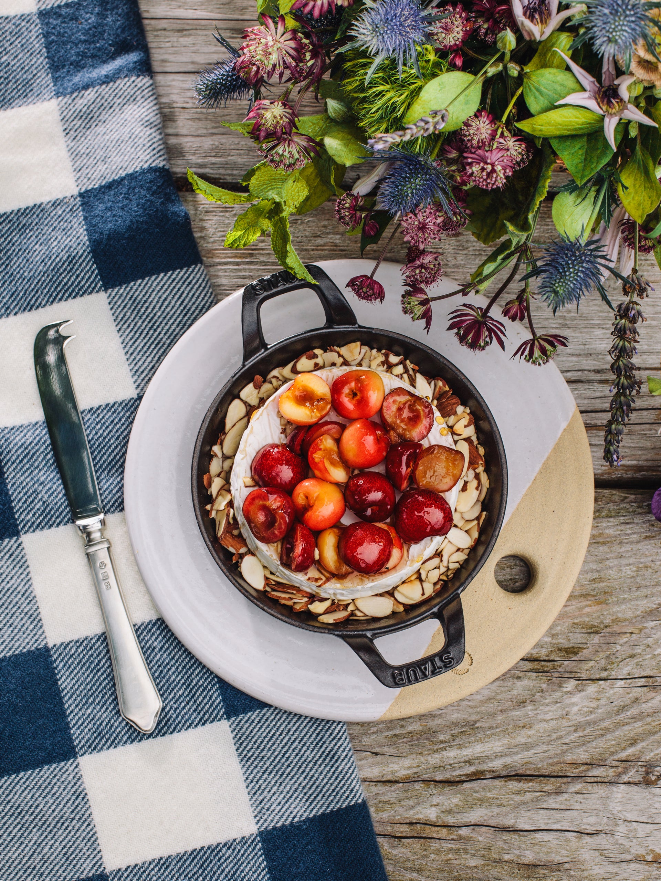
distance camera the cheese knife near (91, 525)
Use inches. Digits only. 16.4
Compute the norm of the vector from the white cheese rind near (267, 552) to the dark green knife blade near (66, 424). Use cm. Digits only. 12.8
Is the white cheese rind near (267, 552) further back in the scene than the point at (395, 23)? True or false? true
